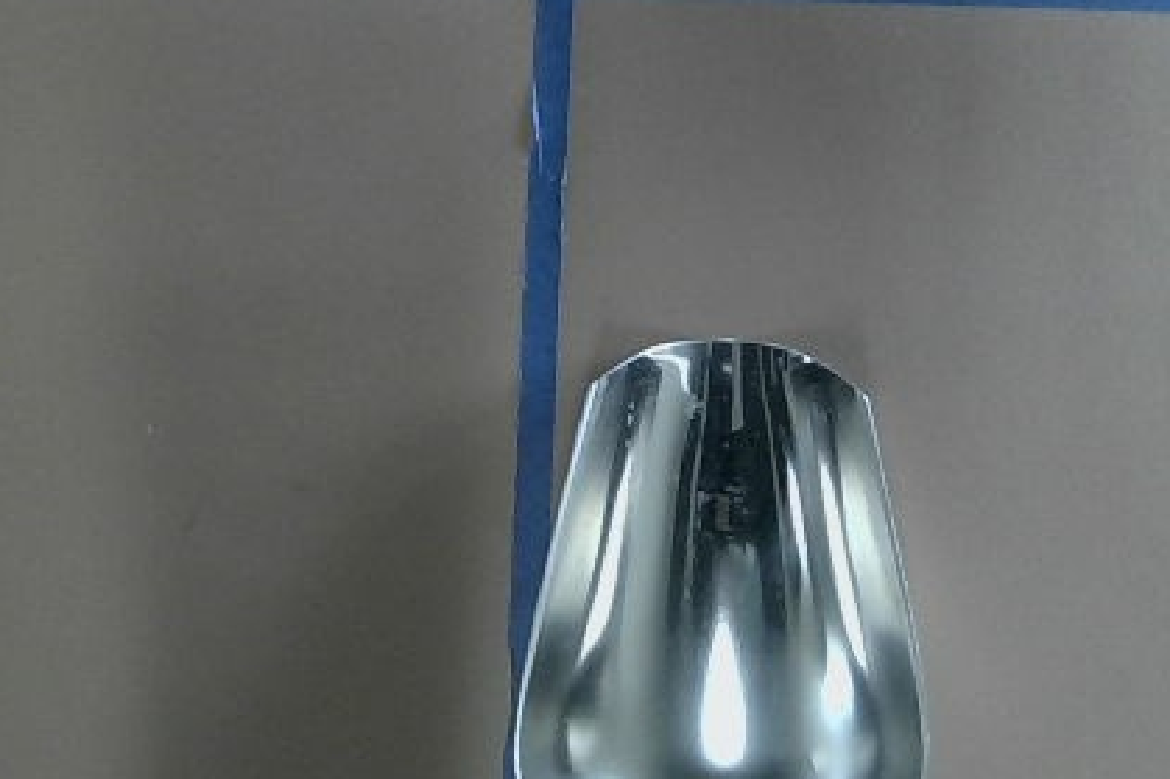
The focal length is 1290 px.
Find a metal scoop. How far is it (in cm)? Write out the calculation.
Location: (716, 716)
Opposite edges: (520, 706), (920, 706)
Apparent span = 920 - 520 = 400 px
True span ≈ 10.0 cm
Depth = focal length · true span / apparent span = 1290 · 10.0 / 400 = 32.2 cm
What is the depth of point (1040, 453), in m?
0.339
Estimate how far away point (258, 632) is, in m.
0.349
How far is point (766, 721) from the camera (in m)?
0.319
